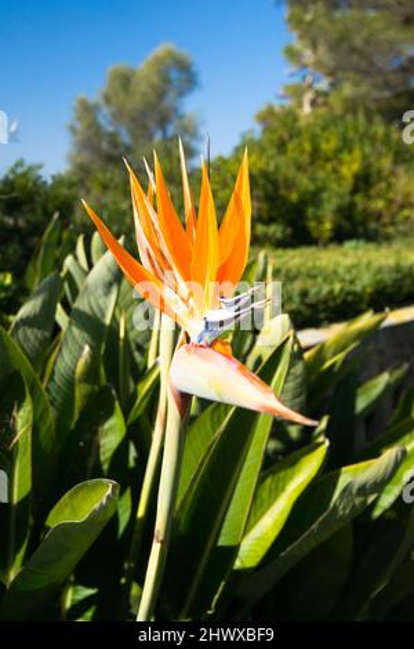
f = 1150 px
A ruler laid along the orange petal at (x=204, y=247) would read about 137 millimetres.
Of the orange petal at (x=204, y=247) and the flower stem at (x=153, y=448), the one sitting further away is the flower stem.
The breadth of the flower stem at (x=153, y=448) is about 12 millimetres.
The estimated width of the orange petal at (x=204, y=247) is 22 millimetres.
The physical width of the pointed flower tip at (x=227, y=383) comes out to 38 millimetres.
